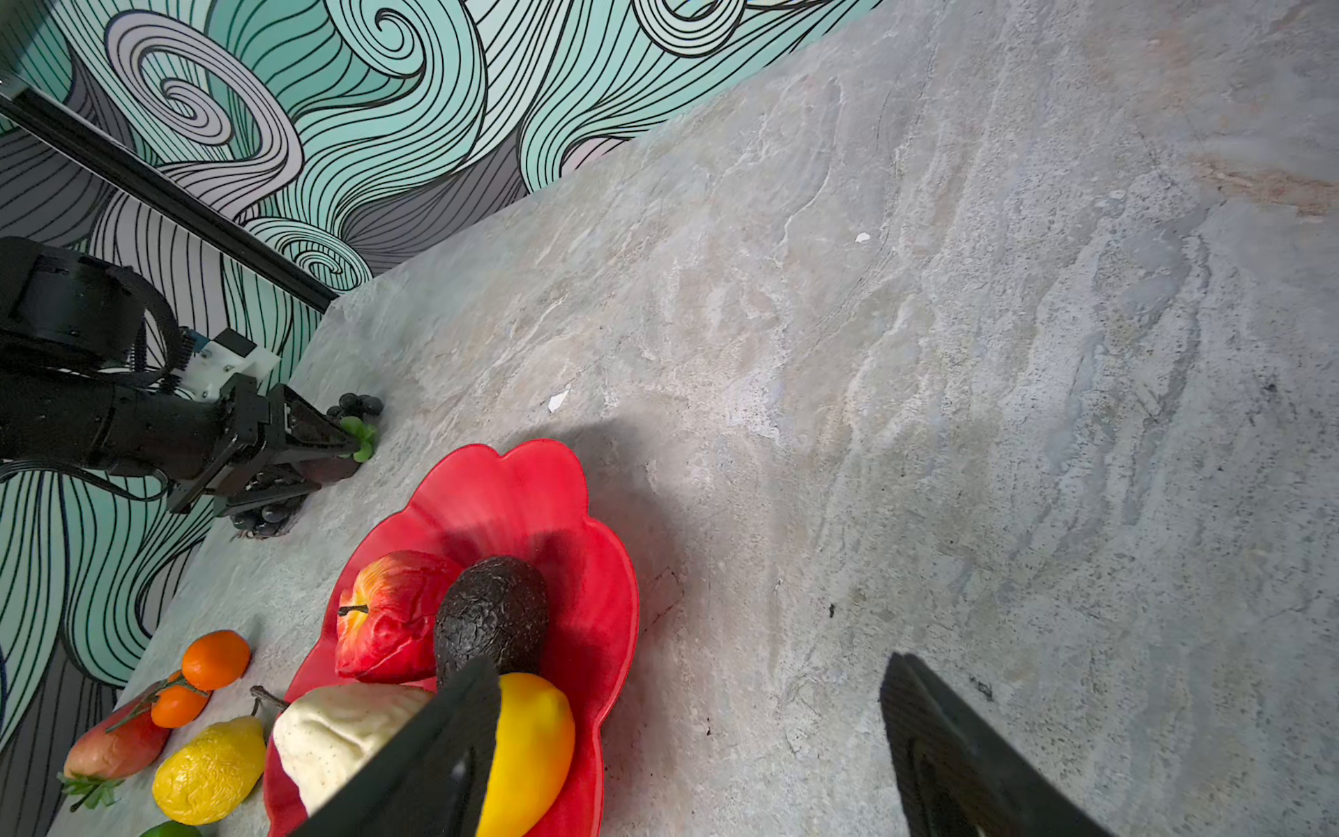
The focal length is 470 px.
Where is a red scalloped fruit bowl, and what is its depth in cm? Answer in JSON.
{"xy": [490, 503], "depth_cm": 31.1}
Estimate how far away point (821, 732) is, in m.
0.195
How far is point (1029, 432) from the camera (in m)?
0.208
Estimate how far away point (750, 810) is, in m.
0.194
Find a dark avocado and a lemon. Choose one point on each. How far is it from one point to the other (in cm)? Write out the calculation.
Dark avocado: at (495, 605), depth ~ 23.7 cm
Lemon: at (211, 771), depth ~ 31.3 cm
Difference across the image ~ 25.8 cm
Depth difference = 31.3 - 23.7 = 7.6 cm
Straight-line distance = sqrt(difference across the image**2 + depth difference**2) = sqrt(25.8**2 + 7.6**2) = 26.9 cm
